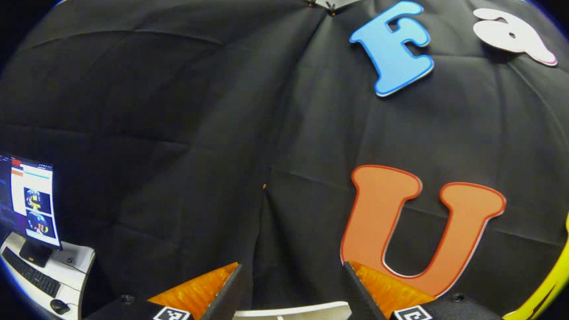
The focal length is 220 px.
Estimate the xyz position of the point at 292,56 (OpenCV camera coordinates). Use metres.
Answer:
(0.018, -0.369, 0.588)

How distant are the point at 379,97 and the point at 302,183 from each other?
303 millimetres

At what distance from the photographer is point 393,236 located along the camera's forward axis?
0.335 m

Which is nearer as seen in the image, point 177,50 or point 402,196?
point 402,196

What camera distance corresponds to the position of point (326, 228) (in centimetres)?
45.0

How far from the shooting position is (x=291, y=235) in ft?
1.658

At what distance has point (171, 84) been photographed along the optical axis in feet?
1.614

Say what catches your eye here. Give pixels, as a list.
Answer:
- keyboard (31, 272)
- monitor (25, 196)

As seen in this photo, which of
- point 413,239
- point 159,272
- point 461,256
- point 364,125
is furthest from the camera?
point 159,272

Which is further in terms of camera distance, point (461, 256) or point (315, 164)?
point (315, 164)

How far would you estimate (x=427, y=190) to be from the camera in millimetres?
310

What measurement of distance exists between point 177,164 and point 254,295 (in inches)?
20.77

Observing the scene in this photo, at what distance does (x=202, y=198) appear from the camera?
547 millimetres

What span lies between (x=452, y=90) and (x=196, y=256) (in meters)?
0.817

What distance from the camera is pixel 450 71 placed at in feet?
0.984

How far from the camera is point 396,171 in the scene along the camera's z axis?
14.30 inches

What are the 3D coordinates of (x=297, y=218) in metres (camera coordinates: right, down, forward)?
(0.032, 0.163, 0.503)

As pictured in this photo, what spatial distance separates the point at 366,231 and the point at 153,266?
0.668 metres
